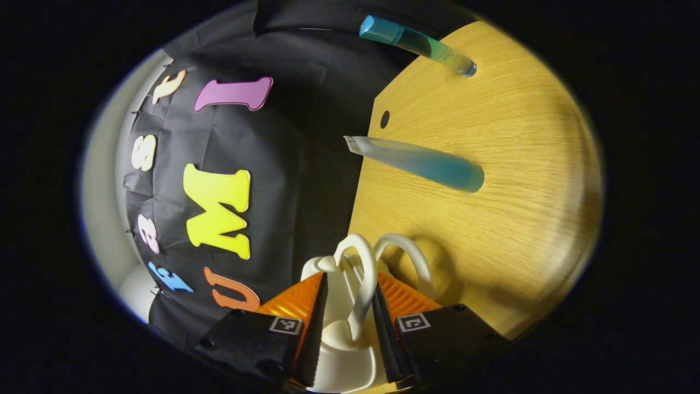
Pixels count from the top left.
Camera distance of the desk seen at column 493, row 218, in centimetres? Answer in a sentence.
The z-distance from the camera to the desk seen at column 493, row 218 is 11.9 centimetres.
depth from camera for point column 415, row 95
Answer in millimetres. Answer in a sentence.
From where the picture was taken, point column 415, row 95 is about 266 millimetres away.
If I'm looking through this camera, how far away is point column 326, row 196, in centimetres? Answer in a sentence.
The depth of point column 326, row 196 is 53.4 centimetres.
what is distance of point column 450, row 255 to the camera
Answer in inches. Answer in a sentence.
In this image, the depth of point column 450, row 255 is roughly 6.3 inches.
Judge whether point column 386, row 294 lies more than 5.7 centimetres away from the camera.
yes
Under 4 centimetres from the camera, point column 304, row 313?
no
